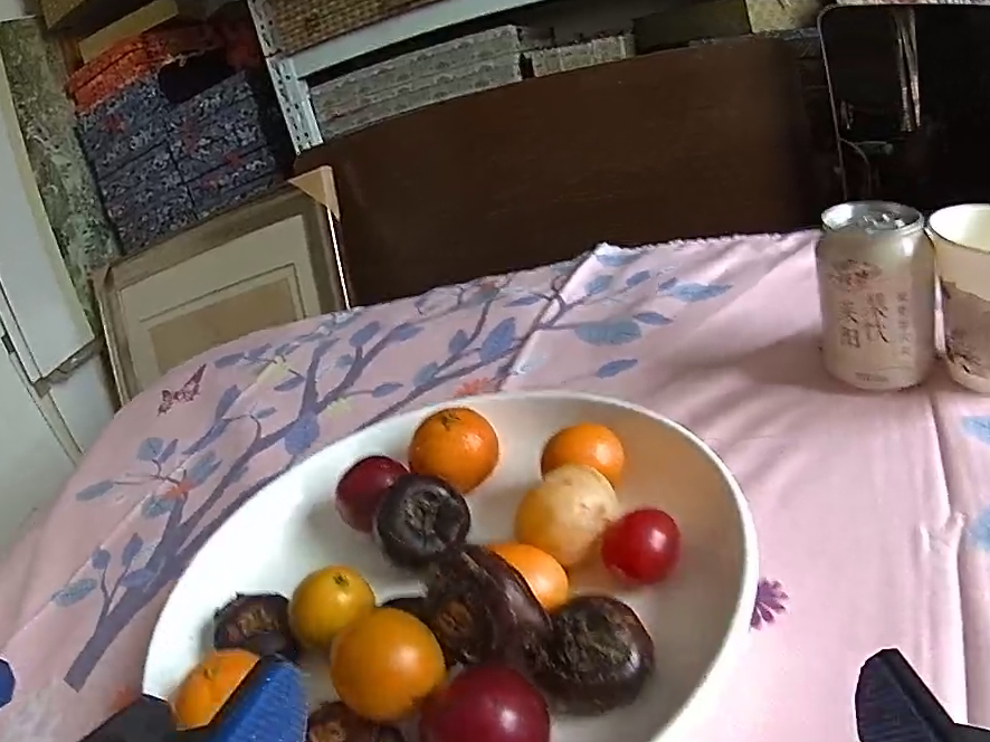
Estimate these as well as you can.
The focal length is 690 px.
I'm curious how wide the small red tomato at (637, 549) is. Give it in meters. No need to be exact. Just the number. 0.03
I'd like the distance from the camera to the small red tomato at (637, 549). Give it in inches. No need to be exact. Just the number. 10
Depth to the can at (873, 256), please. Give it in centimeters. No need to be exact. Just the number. 30
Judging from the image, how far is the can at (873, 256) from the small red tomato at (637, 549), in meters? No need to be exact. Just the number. 0.19
